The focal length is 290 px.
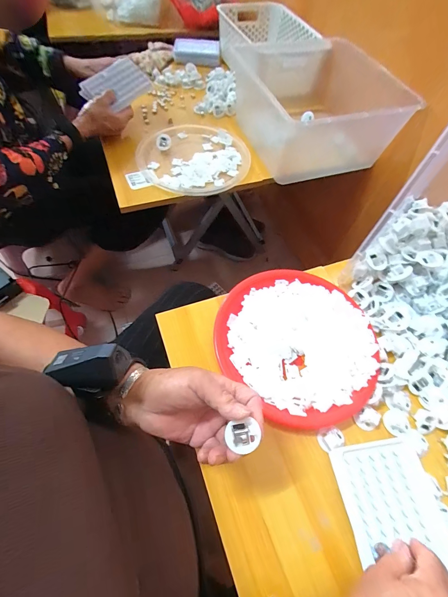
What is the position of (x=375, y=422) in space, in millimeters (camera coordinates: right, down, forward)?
(194, 159, 374)

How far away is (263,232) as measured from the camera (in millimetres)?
1216

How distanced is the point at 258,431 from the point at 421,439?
24.8 centimetres

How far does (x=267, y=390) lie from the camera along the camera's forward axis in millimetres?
385

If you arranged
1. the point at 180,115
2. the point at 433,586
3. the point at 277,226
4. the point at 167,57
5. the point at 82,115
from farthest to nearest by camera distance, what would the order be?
the point at 277,226, the point at 167,57, the point at 180,115, the point at 82,115, the point at 433,586

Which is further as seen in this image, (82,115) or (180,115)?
(180,115)

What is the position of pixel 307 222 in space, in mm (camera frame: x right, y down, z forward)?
(331, -304, 1158)

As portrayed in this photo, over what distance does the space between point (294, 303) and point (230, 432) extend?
23.9 cm

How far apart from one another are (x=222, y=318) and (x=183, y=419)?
0.547ft

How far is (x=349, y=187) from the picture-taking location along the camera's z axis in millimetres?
1003

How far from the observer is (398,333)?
433mm

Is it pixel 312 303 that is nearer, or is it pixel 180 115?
pixel 312 303

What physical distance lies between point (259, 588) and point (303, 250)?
1.123 metres

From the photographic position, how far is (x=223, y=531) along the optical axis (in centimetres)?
32.0

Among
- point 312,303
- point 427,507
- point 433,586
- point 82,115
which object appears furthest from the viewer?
point 82,115

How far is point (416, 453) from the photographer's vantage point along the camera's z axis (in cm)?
35.5

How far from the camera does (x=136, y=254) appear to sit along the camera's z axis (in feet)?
3.512

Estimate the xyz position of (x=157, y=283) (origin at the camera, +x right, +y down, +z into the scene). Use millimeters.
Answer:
(-242, -56, 1053)

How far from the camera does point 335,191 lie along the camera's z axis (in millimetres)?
1026

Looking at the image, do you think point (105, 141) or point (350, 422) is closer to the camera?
point (350, 422)

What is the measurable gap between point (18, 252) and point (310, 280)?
77.3cm

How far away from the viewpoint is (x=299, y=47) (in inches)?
29.34

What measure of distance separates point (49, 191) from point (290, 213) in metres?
0.844
